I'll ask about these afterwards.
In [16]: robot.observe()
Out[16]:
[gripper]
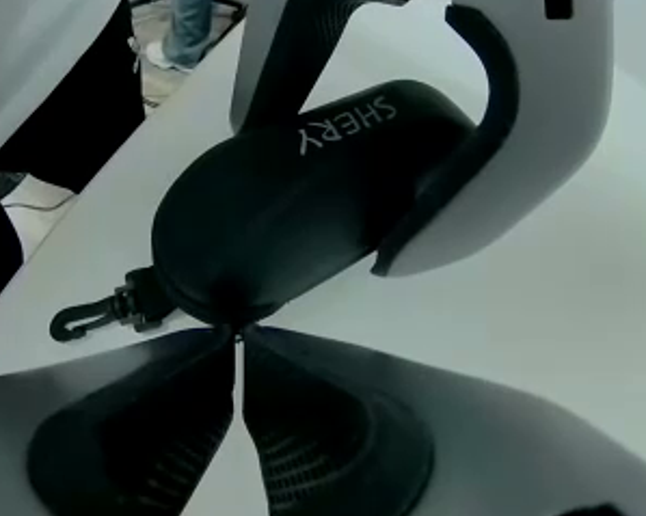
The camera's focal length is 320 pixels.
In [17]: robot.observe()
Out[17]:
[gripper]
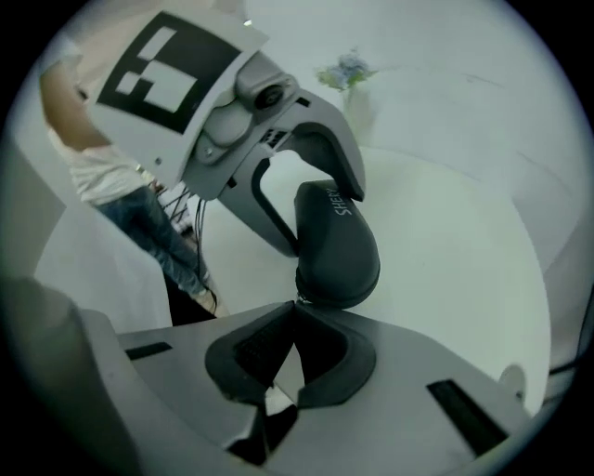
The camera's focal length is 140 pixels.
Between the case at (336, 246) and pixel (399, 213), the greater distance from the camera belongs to pixel (399, 213).
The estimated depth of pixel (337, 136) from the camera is 11.0 centimeters.
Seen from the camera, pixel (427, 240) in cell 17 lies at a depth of 14.3 centimeters.
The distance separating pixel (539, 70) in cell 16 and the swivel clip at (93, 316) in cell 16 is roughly 18.7 centimeters.
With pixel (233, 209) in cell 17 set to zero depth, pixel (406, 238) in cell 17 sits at 4.0 centimeters.
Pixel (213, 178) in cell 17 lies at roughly 10.0 centimeters from the camera.
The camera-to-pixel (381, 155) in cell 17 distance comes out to 36.2 centimeters.
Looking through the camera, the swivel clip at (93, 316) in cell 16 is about 12.7 centimeters away.
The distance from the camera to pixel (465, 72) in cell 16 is 25.1 centimeters.
